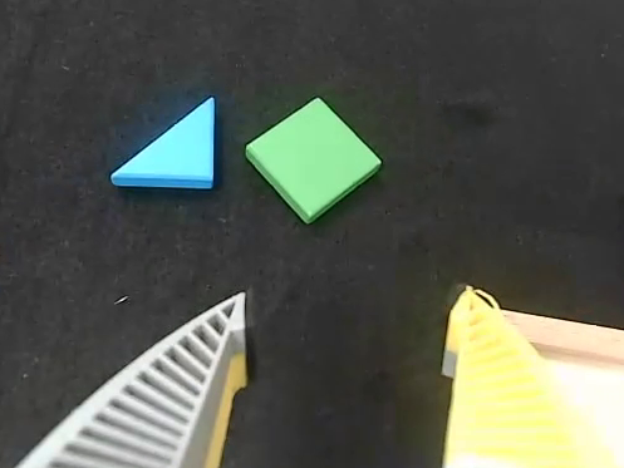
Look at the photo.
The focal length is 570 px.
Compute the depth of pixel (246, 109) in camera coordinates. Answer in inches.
8.3 in
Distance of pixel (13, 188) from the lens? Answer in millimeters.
189 mm
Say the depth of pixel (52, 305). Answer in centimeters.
17.8 cm
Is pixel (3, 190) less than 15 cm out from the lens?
nope
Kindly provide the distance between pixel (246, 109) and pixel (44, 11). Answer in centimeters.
8.8 cm
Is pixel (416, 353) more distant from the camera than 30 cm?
nope
